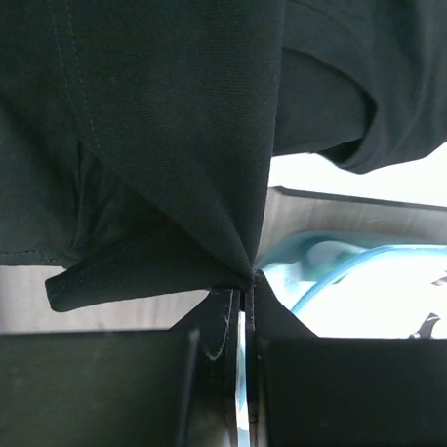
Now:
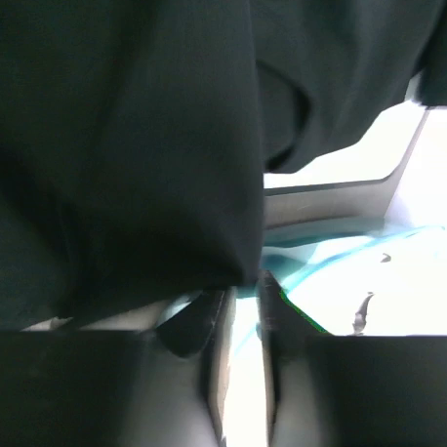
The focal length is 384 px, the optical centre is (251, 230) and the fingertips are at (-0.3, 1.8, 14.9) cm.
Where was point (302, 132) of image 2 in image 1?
[367, 133]
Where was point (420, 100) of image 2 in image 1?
out of view
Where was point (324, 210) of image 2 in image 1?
[396, 228]
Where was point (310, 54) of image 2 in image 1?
[374, 60]
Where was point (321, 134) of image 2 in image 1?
[387, 142]
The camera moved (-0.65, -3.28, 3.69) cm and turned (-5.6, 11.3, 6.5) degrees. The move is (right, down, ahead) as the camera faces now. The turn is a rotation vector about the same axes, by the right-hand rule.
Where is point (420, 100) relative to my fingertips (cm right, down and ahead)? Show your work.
Same point in image 1: out of view, so can't triangulate
Estimated depth ≈ 32.5 cm
Right of the camera ≈ 14.5 cm
Down from the camera ≈ -11.2 cm
From the fingertips = (right, down, depth) − fingertips = (14.5, -11.2, 32.5) − (-0.3, 1.8, 14.9) = (14.8, -13.0, 17.6) cm
Between the fingers? no
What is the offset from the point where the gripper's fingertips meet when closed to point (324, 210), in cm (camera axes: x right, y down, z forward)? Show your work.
Same point in image 1: (396, 228)
Lens distortion: small
With the camera's turn undone = (396, 228) rotated by (5.6, -11.3, -6.5) degrees = (312, 180)
Shift in y = 180 − 210 = -30 px
Pixels from centre = 180 − 230 = -50 px
Depth = (focal length × move down − pixels from centre × move ahead) ÷ shift = (384 × (-3.28) − (-50) × 3.69) ÷ (-30) = (-1259.52 − (-184.5)) ÷ (-30) = -1075.02 ÷ (-30) = 35.8 cm
Right of the camera = (x − centre x) × depth ÷ focal length = (324 − 251) × 35.8 ÷ 384 = 6.8 cm
Down from the camera = (y − centre y) × depth ÷ focal length = (210 − 230) × 35.8 ÷ 384 = -1.9 cm
From the fingertips = (right, down, depth) − fingertips = (6.8, -1.9, 35.8) − (-0.3, 1.8, 14.9) = (7.1, -3.7, 20.9) cm
Between the fingers? no
